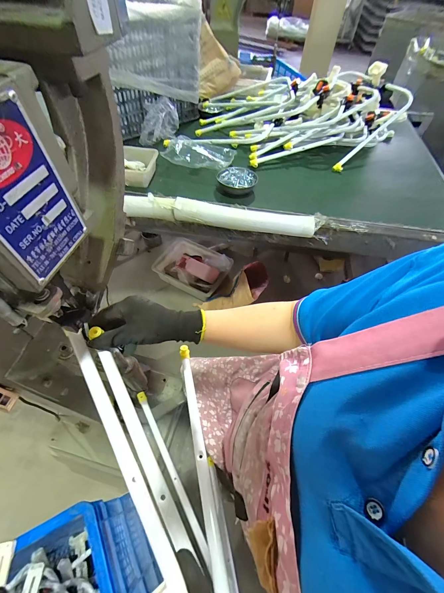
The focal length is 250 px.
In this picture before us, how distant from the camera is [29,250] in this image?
0.188m

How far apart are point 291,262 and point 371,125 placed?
34.10 inches

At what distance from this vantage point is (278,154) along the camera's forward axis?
42.51 inches

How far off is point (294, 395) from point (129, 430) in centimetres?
22.1

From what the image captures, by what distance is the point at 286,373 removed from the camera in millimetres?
252

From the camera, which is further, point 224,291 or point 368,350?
point 224,291

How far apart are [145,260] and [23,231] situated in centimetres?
172.5

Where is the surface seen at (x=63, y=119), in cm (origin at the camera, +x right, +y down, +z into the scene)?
(-14.0, -15.6, 22.3)

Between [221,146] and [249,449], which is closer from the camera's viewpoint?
[249,449]

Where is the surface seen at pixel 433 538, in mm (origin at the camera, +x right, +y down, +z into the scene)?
(118, 135, 141)

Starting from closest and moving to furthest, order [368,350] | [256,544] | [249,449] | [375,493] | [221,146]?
[375,493] < [368,350] < [256,544] < [249,449] < [221,146]

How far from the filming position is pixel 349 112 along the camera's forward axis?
1081 millimetres

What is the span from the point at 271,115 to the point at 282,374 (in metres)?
1.244

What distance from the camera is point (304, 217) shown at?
0.850m

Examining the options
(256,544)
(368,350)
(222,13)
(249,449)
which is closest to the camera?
(368,350)

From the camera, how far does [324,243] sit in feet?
2.948

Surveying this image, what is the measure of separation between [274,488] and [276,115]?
1328 mm

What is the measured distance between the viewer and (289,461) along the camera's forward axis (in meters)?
0.200

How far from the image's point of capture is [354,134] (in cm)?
113.3

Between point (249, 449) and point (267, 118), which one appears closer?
point (249, 449)

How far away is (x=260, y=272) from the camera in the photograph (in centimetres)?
158.2

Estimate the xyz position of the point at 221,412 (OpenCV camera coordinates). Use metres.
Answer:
(0.000, 0.292, 0.637)

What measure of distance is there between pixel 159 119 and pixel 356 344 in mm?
1326
